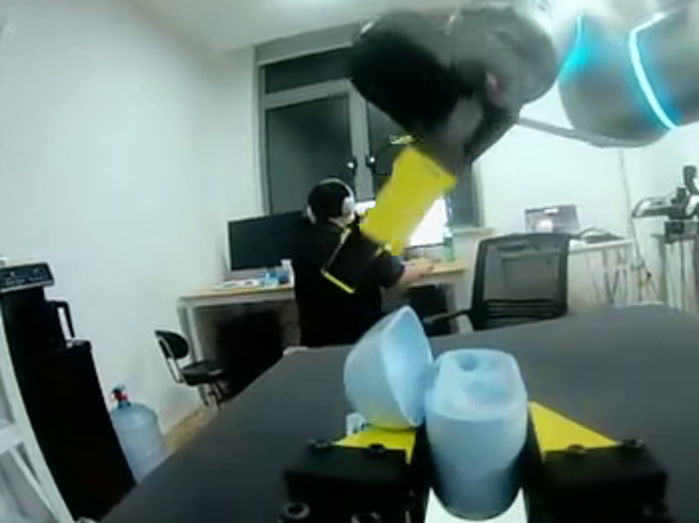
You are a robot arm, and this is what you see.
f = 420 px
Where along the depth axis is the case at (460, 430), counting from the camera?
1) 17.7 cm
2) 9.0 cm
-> 2
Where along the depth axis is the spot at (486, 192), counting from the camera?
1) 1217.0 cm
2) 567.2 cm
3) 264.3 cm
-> 3
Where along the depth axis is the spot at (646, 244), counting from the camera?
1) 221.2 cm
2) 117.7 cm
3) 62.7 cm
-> 1
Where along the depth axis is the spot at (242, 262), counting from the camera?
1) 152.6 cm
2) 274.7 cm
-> 2
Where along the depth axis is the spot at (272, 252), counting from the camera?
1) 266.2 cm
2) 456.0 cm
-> 1
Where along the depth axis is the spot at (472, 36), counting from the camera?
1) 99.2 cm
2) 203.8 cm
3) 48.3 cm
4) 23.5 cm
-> 4
